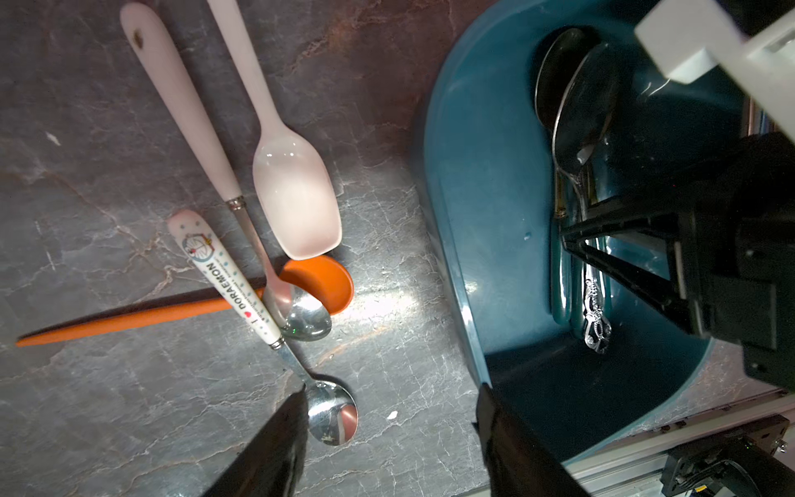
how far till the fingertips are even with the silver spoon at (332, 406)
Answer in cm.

around 6.0 cm

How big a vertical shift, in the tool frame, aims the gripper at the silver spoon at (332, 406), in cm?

down 8.6 cm

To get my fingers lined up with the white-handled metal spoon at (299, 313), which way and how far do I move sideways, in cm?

left 5.6 cm

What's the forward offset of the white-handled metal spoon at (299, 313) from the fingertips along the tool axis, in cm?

around 6.9 cm

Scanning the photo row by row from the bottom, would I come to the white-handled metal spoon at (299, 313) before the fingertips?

no

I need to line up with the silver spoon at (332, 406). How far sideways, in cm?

left 4.1 cm

